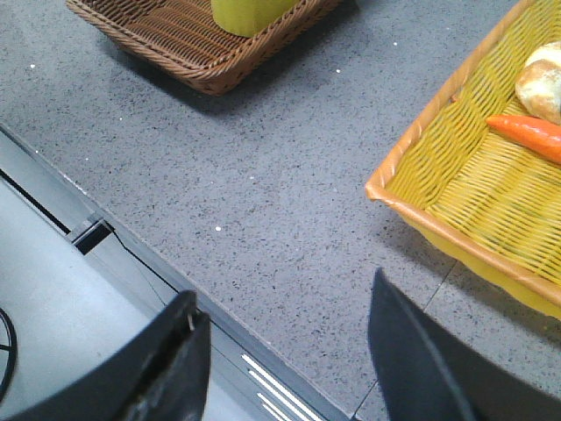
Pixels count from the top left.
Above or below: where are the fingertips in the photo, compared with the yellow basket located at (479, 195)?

below

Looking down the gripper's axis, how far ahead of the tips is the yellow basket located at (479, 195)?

25.5 centimeters

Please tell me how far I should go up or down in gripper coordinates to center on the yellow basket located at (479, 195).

down 5.6 centimeters

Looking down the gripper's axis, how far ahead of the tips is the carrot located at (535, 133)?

28.7 centimeters

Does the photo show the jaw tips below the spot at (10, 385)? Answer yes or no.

no

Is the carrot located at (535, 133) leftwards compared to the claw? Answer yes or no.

no

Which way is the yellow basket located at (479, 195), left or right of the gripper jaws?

right

